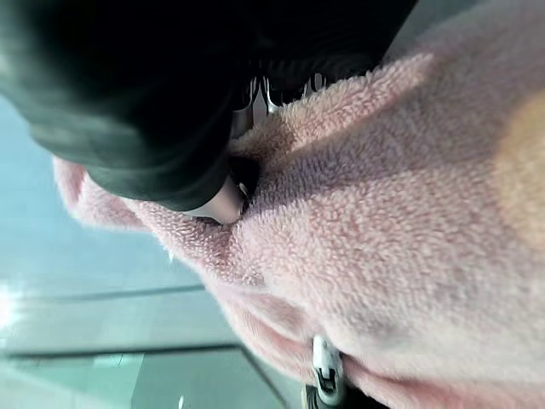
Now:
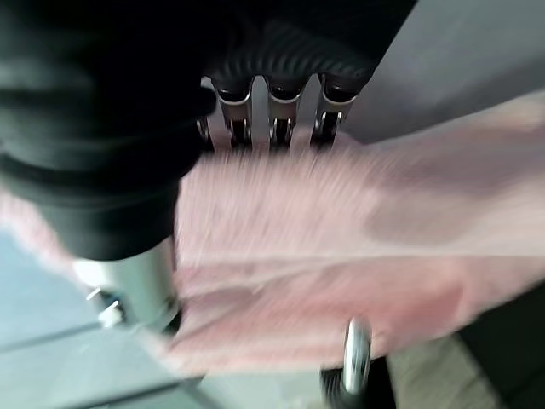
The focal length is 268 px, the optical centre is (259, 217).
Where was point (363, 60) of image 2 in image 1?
on the gripper
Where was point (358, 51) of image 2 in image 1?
on the gripper
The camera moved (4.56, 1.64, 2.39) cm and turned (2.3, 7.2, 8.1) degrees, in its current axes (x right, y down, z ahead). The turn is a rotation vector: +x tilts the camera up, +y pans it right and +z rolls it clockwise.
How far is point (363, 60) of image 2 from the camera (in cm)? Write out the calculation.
Match in image 1: it moves with the camera, so can't triangulate
Estimated depth ≈ 7.6 cm
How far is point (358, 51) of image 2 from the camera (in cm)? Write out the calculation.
Match in image 1: it moves with the camera, so can't triangulate
Estimated depth ≈ 7.3 cm
